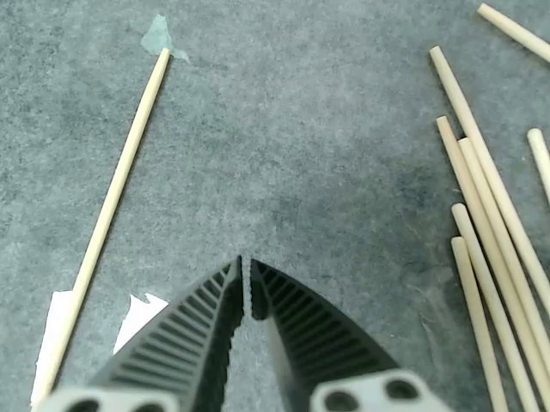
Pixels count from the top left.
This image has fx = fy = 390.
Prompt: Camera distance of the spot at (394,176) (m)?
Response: 0.180 metres

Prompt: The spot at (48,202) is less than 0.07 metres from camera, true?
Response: no

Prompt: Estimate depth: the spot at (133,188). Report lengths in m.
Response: 0.183 metres

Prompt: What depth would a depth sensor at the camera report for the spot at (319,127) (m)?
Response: 0.182 metres

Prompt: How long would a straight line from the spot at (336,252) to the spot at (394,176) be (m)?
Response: 0.044 metres

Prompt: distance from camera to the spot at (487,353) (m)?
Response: 0.171 metres

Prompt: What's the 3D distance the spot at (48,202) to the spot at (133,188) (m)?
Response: 0.041 metres

